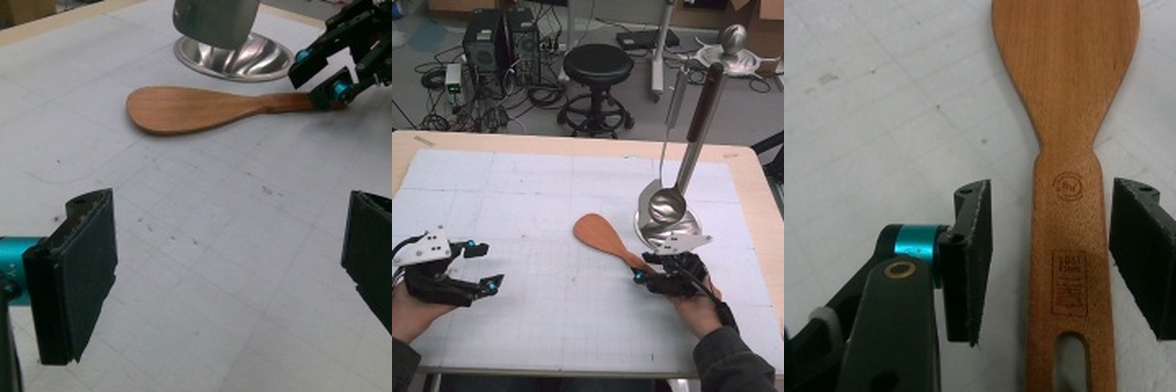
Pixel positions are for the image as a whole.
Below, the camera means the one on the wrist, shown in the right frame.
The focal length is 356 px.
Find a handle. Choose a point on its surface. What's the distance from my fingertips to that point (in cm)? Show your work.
Where the fingertips would meet: pixel (1044, 216), depth ≈ 11.2 cm
Handle: pixel (1065, 270), depth ≈ 10.8 cm
Forward = object depth - fingertip depth = 10.8 - 11.2 = -0.4 cm
Right of the fingertips ≈ 0.6 cm
Down from the fingertips ≈ 1.6 cm
Total distance = √(forward² + right² + down²) = √((-0.4)² + 0.6² + 1.6²) = 1.8 cm
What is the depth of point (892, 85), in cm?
16.3
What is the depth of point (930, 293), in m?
0.062
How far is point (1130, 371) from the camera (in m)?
0.103
